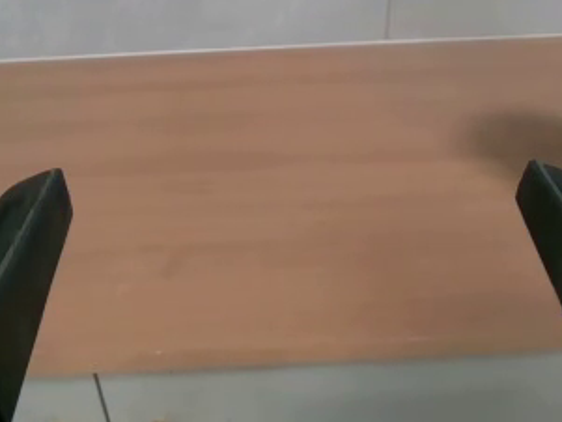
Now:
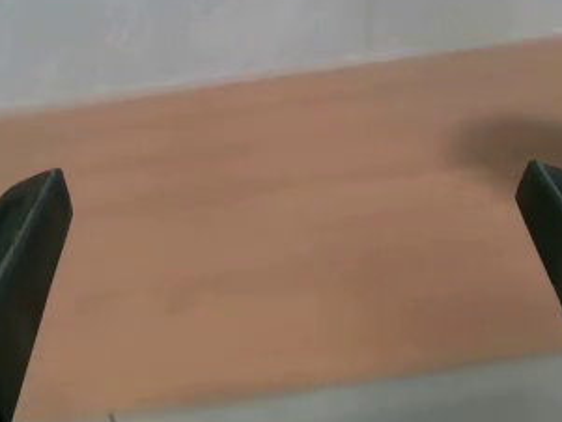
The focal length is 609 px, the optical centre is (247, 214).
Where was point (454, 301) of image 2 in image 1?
[455, 290]
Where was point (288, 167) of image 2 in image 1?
[295, 142]
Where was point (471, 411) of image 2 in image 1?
[461, 402]
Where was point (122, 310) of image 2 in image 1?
[116, 271]
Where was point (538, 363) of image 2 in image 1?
[535, 359]
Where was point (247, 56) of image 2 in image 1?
[262, 29]
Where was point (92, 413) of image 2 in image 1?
[78, 371]
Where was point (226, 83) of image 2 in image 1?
[238, 54]
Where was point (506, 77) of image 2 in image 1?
[523, 73]
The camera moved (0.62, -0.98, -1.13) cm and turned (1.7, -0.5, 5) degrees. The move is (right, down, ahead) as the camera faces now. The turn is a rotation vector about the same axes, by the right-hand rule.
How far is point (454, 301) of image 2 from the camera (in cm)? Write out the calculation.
Match in image 1: (455, 290)
Lens distortion: small
Corrected for the turn = (455, 290) rotated by (-1.7, 0.5, -5) degrees = (468, 290)
Disparity in x = 468 - 454 = 14 px
Pixels from centre = 468 - 247 = 221 px
Depth = (focal length × move right - pixels from centre × move ahead) / disparity = (609 × 0.62 - 221 × (-1.13)) / 14 = (377.58 - (-249.73)) / 14 = 627.31 / 14 = 44.8 cm
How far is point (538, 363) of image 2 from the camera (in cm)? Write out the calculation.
Match in image 1: (535, 359)
Lens distortion: small
Corrected for the turn = (535, 359) rotated by (-1.7, 0.5, -5) degrees = (556, 353)
Disparity in x = 556 - 538 = 18 px
Pixels from centre = 556 - 247 = 309 px
Depth = (focal length × move right - pixels from centre × move ahead) / disparity = (609 × 0.62 - 309 × (-1.13)) / 18 = (377.58 - (-349.17)) / 18 = 726.75 / 18 = 40.4 cm
